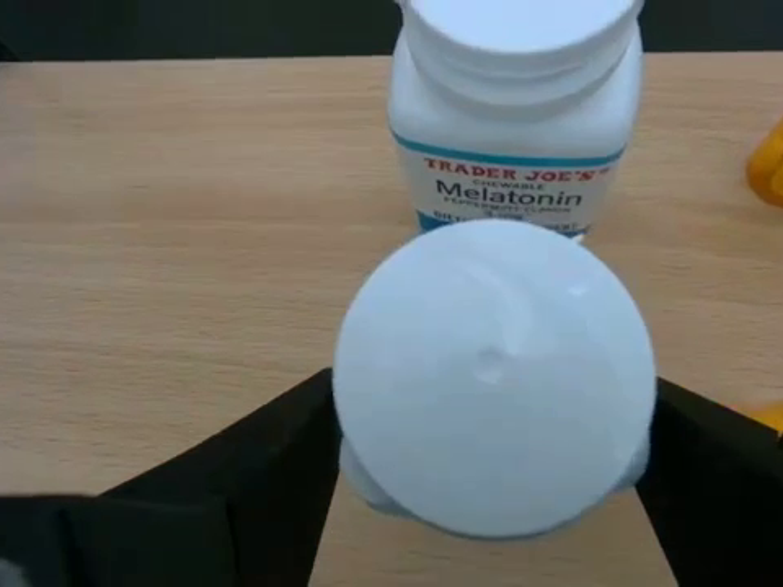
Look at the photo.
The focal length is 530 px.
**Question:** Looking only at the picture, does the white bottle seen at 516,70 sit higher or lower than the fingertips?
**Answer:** higher

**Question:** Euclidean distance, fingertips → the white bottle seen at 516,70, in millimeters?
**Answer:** 60

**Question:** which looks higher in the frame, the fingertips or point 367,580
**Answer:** the fingertips

